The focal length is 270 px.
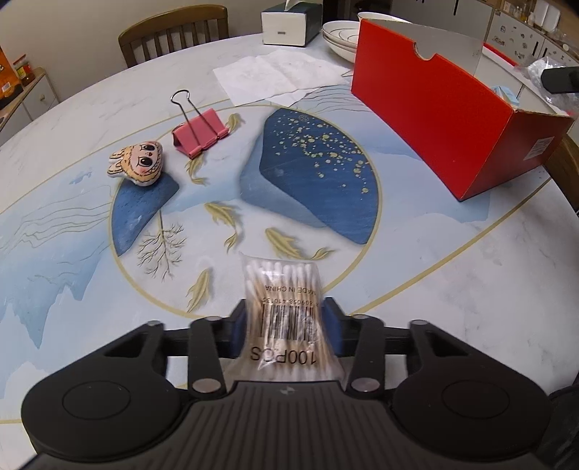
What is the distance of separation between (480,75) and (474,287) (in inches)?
16.67

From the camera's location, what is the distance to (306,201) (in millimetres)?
220

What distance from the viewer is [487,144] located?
0.164m

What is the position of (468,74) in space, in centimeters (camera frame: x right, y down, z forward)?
(14.7, -13.6, 15.1)

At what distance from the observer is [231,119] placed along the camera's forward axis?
285 mm

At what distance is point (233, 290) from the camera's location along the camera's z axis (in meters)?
0.180

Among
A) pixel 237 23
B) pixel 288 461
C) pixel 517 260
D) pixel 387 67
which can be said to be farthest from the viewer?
pixel 237 23

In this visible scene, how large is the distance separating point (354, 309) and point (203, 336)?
0.113m

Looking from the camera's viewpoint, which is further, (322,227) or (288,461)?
(322,227)

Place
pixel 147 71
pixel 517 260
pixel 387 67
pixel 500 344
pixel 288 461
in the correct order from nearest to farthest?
pixel 288 461 → pixel 500 344 → pixel 517 260 → pixel 387 67 → pixel 147 71

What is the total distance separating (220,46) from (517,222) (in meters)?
0.584

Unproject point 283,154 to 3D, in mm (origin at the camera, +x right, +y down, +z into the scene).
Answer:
(-3, -82, 250)

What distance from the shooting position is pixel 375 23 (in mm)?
234

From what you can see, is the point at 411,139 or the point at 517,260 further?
the point at 411,139

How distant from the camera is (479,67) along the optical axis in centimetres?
31.9

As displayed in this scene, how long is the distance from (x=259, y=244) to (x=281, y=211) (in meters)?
0.034

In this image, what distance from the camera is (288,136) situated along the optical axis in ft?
0.870

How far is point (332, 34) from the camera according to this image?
1.181 feet

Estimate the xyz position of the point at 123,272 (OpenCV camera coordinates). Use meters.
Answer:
(-0.130, 0.025, 0.186)

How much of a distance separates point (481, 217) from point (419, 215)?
0.074m

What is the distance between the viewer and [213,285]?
182mm

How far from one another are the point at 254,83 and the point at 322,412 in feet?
1.238
